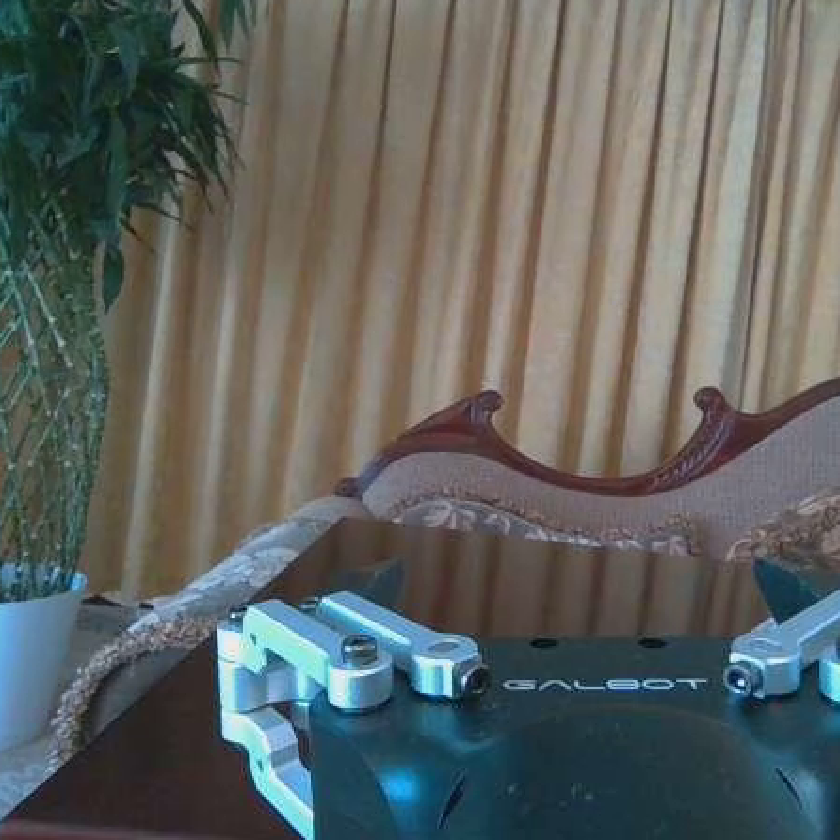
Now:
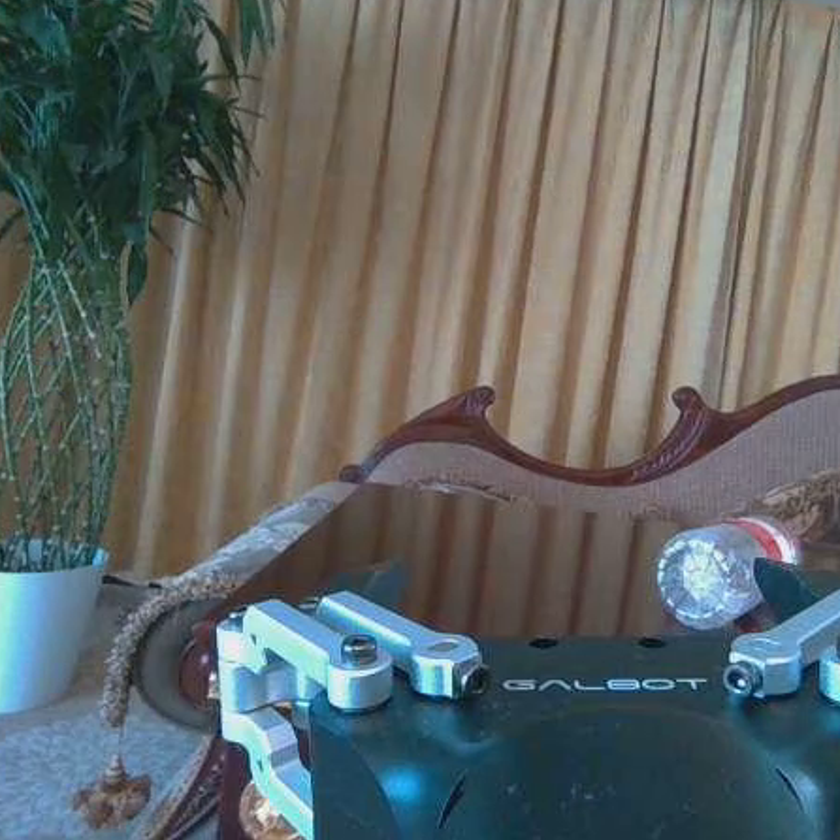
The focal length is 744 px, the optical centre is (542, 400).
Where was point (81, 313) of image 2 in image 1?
[49, 318]
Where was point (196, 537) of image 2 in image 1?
[187, 556]
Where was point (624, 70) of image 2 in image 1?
[634, 50]
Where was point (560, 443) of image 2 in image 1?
[573, 450]
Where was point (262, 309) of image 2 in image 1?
[253, 312]
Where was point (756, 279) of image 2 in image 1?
[778, 270]
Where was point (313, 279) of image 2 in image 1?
[306, 279]
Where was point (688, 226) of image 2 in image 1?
[705, 215]
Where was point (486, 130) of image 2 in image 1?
[488, 117]
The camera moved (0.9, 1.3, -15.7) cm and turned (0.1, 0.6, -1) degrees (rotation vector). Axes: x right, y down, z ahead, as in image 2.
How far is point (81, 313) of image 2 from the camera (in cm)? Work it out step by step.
Match in image 1: (49, 318)
Lens distortion: small
Corrected for the turn = (49, 318) rotated by (-0.1, -0.6, 1) degrees = (39, 310)
Disparity in x = 39 - 81 = -42 px
Pixels from centre = 39 - 542 = -503 px
Depth = (focal length * move right - pixels from centre * move ahead) / disparity = (744 * 0.9 - (-503) * (-15.7)) / (-42) = (669.6 - 7897.1) / (-42) = -7227.5 / (-42) = 172.1 cm
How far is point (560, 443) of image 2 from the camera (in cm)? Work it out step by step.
Match in image 1: (573, 450)
Lens distortion: small
Corrected for the turn = (573, 450) rotated by (-0.1, -0.6, 1) degrees = (564, 452)
Disparity in y = 452 - 443 = 9 px, too small to triangulate
Estimated depth: about 256.1 cm
